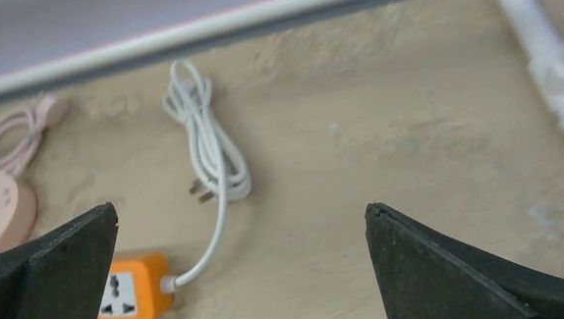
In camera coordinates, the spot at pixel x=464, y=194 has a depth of 13.4 inches.
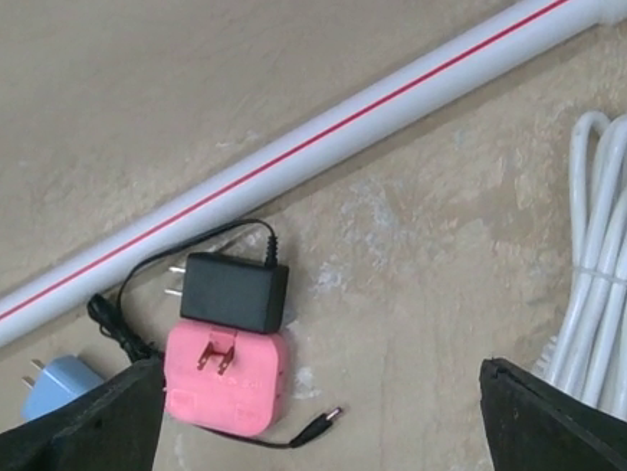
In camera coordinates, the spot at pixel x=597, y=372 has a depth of 10.8 inches.
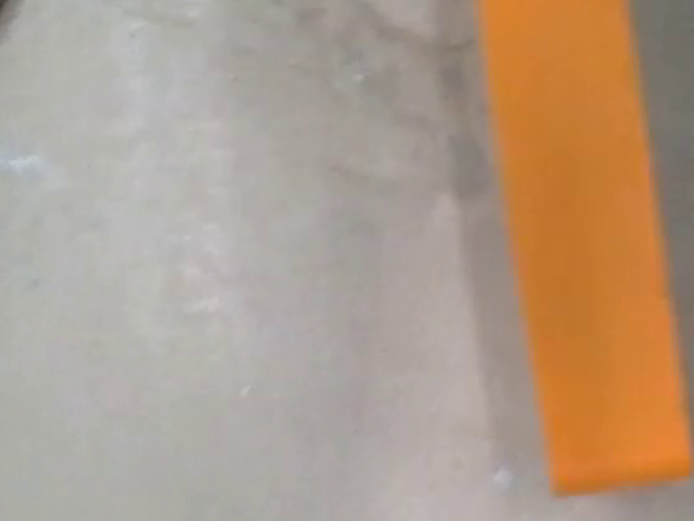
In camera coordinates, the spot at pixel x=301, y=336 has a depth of 11.4 inches.
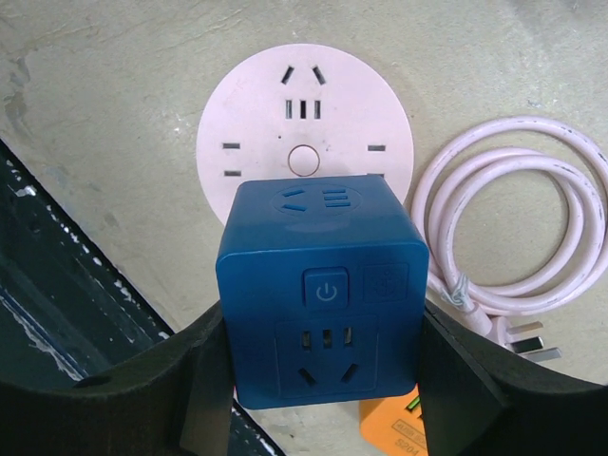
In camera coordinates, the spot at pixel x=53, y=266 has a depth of 9.8 inches.
